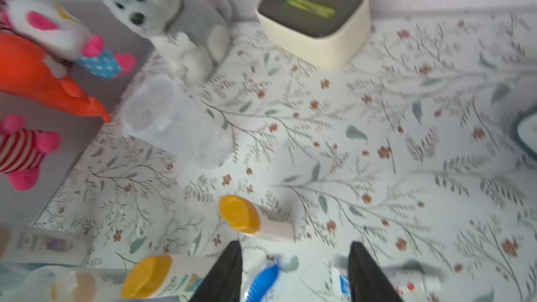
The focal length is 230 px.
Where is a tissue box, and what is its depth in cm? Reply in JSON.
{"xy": [312, 11], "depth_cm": 38.0}
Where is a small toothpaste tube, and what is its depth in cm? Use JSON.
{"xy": [245, 216], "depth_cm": 20.2}
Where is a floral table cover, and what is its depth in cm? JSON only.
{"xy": [375, 152], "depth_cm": 31.1}
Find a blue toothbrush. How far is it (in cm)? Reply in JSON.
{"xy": [264, 281], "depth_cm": 27.1}
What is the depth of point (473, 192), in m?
0.256
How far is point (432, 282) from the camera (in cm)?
23.2
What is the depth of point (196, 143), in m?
0.327
